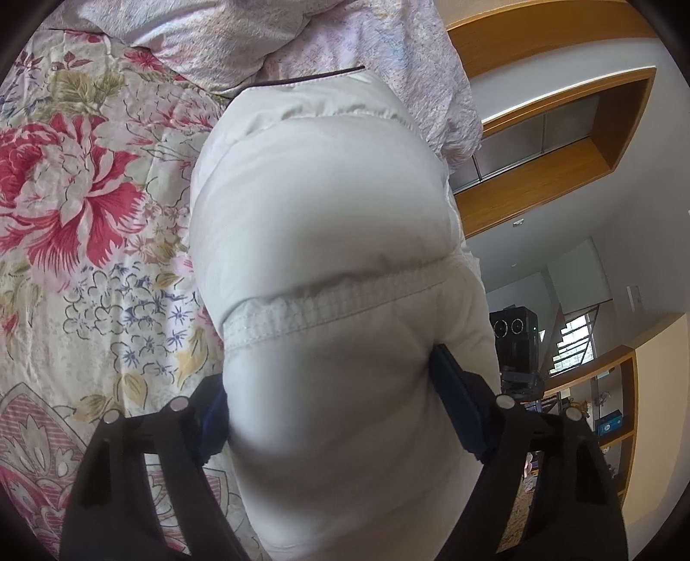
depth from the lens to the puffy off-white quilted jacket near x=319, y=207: 3.5 in
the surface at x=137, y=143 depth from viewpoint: 4.7 in
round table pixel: not in this picture
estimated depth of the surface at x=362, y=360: 3.4 in
